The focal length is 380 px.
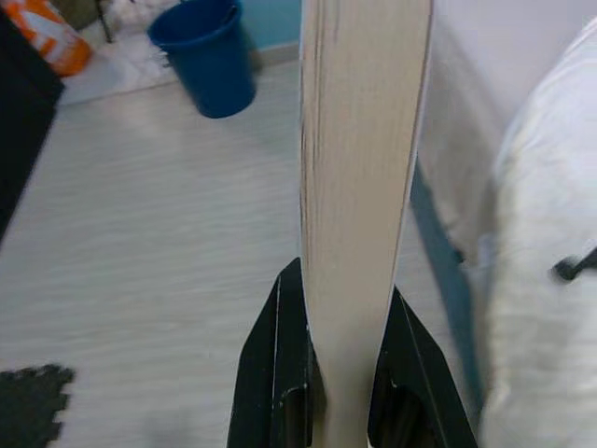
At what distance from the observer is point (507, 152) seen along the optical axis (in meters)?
0.356

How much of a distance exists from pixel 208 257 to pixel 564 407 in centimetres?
78.4

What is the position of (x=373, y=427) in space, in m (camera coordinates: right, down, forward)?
(0.014, 0.040, 0.075)

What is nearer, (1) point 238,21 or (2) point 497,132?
(2) point 497,132

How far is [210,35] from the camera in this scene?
3.323 ft

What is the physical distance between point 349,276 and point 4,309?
117.0 centimetres

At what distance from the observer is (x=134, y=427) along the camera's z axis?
0.755 metres

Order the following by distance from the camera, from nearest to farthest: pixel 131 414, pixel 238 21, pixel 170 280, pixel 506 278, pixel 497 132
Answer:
pixel 506 278 < pixel 497 132 < pixel 131 414 < pixel 170 280 < pixel 238 21

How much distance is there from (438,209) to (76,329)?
0.830m

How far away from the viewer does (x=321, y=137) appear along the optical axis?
0.184 ft

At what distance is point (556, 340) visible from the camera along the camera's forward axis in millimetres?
269

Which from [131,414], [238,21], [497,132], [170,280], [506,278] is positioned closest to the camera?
[506,278]

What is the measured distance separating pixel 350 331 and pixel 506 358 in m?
0.300

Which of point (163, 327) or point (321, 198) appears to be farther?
point (163, 327)

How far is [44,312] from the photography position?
3.007 feet

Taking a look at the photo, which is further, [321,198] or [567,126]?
[567,126]

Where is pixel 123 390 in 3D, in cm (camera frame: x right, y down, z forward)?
(-37.1, 35.0, 79.1)

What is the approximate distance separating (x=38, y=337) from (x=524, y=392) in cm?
98.8

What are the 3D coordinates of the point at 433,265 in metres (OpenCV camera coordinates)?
(0.275, 0.090, 0.795)

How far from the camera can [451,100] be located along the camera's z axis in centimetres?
51.0

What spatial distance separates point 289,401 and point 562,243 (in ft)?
0.959

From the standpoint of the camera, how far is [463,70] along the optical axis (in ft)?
1.602

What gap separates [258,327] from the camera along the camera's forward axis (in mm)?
75
